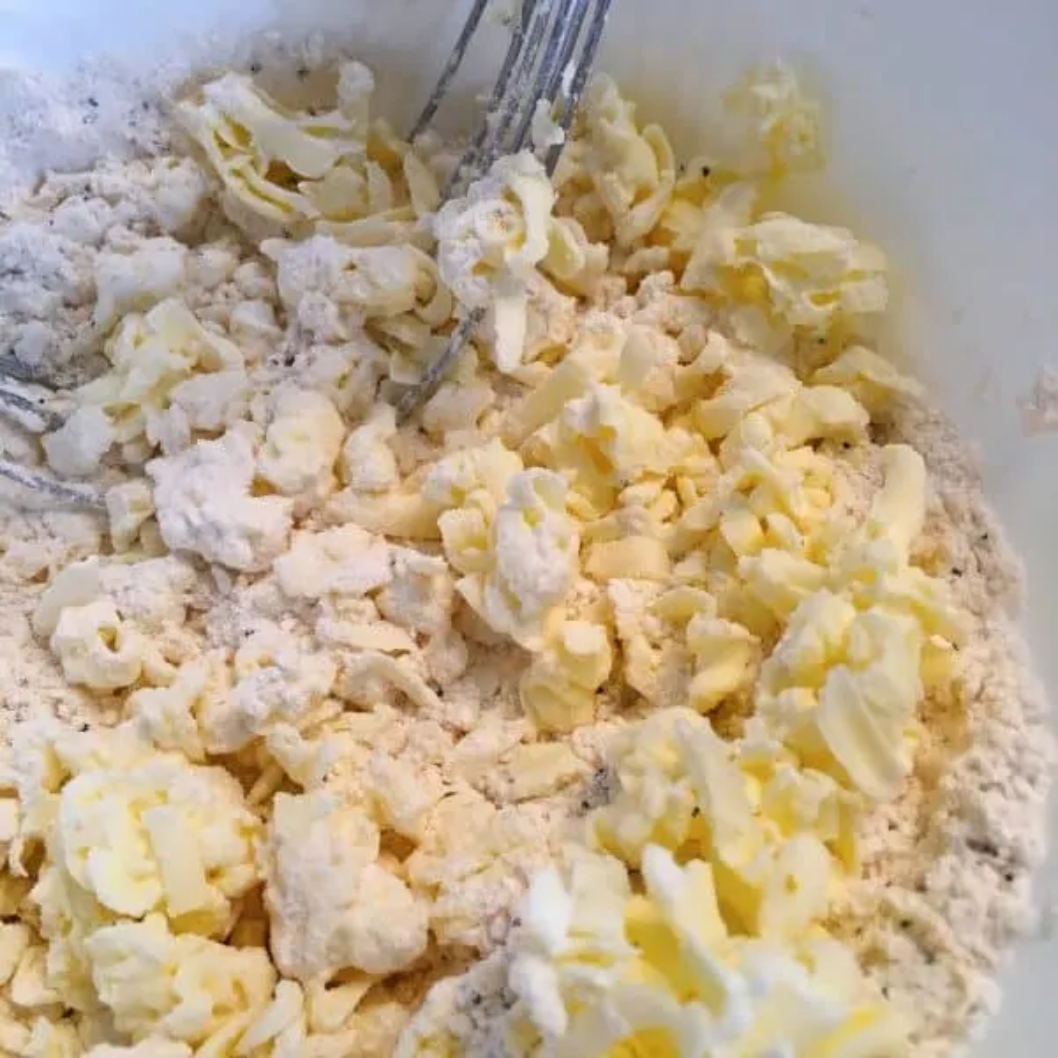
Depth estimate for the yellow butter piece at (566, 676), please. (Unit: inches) Approx. 11.1 in
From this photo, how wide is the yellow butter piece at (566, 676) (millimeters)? Approx. 10 mm
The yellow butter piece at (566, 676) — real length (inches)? Approx. 0.6 in
